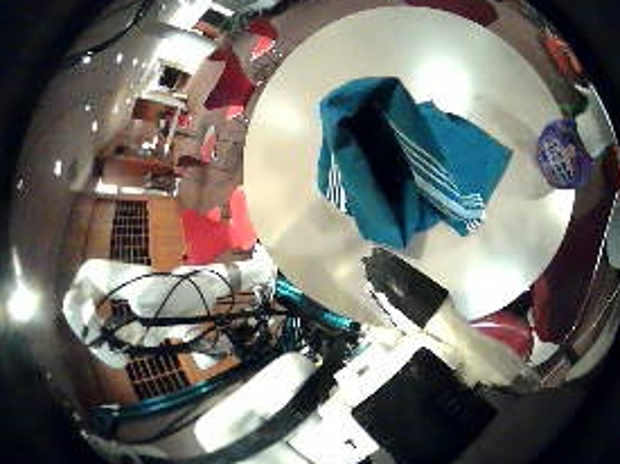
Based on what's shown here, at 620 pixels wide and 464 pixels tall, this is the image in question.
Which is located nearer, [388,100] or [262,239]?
[388,100]

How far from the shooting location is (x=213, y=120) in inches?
104.80

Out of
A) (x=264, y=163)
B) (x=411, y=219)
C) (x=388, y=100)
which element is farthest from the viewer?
(x=264, y=163)

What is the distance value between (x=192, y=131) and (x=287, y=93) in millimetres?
4482

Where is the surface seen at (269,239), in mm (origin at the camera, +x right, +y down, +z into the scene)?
(-117, 23, 484)

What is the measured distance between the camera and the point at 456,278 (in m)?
0.216

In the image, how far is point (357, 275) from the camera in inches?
12.86

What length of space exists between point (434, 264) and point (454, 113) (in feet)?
0.925

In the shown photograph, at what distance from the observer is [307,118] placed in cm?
39.8

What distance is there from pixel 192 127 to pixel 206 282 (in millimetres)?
4853

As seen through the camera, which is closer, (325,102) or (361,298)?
(325,102)

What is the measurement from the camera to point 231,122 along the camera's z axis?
87.08 inches

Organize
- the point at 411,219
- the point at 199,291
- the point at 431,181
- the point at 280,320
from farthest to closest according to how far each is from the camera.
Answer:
1. the point at 280,320
2. the point at 199,291
3. the point at 411,219
4. the point at 431,181

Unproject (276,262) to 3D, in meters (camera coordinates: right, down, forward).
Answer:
(-0.095, 0.085, 0.469)

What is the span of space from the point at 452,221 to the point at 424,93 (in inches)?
10.27

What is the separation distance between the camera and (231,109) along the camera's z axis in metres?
1.362

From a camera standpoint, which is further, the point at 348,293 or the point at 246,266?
the point at 246,266

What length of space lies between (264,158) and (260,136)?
3.96 inches

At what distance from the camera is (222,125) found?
2.426 m

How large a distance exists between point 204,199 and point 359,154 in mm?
3153

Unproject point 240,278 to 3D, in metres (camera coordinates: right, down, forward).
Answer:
(-0.213, 0.139, 0.487)

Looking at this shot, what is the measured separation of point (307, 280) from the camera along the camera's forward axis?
0.403m

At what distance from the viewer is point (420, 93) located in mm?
232
